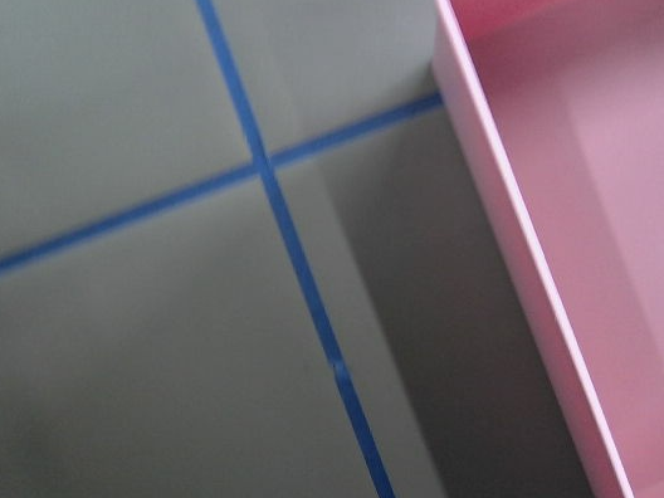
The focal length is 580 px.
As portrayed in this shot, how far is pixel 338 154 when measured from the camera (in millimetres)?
369

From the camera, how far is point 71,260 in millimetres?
378

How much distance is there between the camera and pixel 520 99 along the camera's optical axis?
0.36 m

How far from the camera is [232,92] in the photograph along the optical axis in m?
0.37

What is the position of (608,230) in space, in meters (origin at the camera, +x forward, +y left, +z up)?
(0.360, -0.173, 0.011)

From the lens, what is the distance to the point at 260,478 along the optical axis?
1.235 feet

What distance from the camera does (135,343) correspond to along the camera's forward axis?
0.38 metres

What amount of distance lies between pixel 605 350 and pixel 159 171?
0.30 metres

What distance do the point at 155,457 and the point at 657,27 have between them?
16.38 inches

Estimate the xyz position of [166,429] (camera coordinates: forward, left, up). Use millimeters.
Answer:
(379, 105, -115)

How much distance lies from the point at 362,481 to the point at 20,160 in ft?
0.98

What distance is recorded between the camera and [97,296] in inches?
14.89

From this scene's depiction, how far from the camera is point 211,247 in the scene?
37.4 cm

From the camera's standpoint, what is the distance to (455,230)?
0.37 m

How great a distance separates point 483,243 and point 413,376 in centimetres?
9.5

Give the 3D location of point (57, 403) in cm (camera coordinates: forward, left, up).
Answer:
(38.1, 17.5, -9.8)

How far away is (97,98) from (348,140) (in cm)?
16.2

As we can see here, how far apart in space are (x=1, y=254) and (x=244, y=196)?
159 mm
